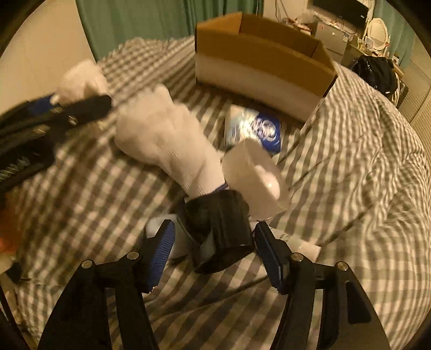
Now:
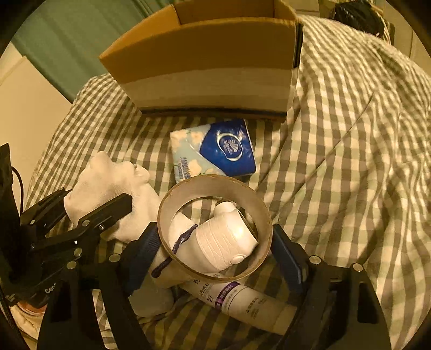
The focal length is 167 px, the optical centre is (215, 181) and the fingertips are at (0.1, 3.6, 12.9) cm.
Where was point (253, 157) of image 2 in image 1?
[280, 144]
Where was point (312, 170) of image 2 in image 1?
[313, 165]
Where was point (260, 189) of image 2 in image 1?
[279, 167]
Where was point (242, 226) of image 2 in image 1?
[273, 182]
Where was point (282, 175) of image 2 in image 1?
[294, 163]
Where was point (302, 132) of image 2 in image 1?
[312, 140]
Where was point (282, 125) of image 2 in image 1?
[296, 133]
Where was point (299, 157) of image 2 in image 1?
[307, 155]
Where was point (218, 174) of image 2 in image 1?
[258, 145]
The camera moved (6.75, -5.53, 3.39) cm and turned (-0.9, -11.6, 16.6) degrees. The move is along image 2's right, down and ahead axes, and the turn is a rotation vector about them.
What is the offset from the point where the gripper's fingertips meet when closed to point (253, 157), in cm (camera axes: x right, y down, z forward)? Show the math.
In image 1: (280, 144)
Lens distortion: too large to triangulate
Depth by eye ≈ 13.8 cm
Right of the camera = (x - centre x) * depth / focal length = (253 - 215) * 13.8 / 167 = 3.1 cm
Down from the camera = (y - centre y) * depth / focal length = (157 - 181) * 13.8 / 167 = -2.0 cm
From the fingertips = (right, down, depth) - fingertips = (3.1, -2.0, 13.8) - (0.1, 3.6, 12.9) = (3.0, -5.6, 0.9) cm
Between the fingers? no
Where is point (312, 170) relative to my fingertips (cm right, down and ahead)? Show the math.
In image 1: (313, 165)
Lens distortion: too large to triangulate
Depth by eye ≈ 12.4 cm
Right of the camera ≈ 8.1 cm
Down from the camera ≈ -1.0 cm
From the fingertips = (right, down, depth) - fingertips = (8.1, -1.0, 12.4) - (0.1, 3.6, 12.9) = (8.0, -4.6, -0.5) cm
Between the fingers? no
